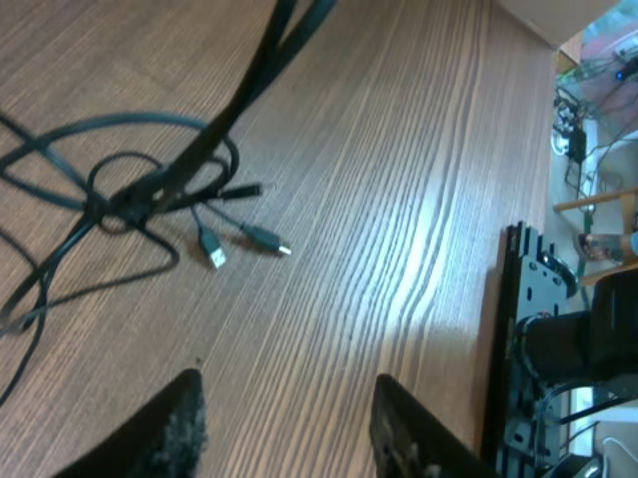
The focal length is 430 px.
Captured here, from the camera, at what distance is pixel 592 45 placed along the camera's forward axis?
2.124m

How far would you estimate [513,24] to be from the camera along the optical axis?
69.3cm

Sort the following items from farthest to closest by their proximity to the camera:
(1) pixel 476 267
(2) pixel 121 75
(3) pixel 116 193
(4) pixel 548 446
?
(1) pixel 476 267, (4) pixel 548 446, (2) pixel 121 75, (3) pixel 116 193

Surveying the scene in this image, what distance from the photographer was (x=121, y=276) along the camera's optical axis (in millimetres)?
308

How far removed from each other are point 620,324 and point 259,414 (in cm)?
28.2

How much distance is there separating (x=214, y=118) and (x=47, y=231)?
0.171m

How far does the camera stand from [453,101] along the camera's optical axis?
0.556 m

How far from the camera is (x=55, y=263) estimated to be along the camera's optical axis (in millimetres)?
289

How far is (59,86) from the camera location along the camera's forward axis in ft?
1.083

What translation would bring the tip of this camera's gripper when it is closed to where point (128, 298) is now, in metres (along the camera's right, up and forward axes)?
(-0.132, -0.009, 0.210)

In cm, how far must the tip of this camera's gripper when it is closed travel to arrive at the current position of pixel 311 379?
26.7

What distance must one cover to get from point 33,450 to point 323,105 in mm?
382

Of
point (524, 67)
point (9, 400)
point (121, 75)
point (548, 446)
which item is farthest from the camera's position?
point (524, 67)

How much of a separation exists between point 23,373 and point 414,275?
0.335 m

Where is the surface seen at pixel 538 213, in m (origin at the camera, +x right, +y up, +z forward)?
(0.279, 0.033, 0.563)

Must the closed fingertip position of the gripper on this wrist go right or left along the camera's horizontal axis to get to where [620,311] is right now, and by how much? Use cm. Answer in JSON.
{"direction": "right", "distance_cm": 23.9}

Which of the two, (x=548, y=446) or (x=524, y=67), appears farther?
(x=524, y=67)

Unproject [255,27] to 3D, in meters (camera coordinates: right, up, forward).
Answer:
(-0.066, 0.221, 0.445)

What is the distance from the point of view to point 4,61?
317mm

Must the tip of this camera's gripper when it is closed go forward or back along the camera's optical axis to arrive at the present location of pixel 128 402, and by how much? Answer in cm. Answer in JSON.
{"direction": "forward", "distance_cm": 18.9}

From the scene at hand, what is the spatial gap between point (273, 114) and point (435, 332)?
26.4cm

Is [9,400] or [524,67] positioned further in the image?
[524,67]

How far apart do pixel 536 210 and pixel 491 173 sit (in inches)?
3.14

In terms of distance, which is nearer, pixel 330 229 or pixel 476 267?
pixel 330 229

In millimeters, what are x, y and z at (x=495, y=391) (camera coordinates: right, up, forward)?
(169, -147, 424)

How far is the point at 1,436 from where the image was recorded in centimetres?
24.7

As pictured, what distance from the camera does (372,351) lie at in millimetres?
385
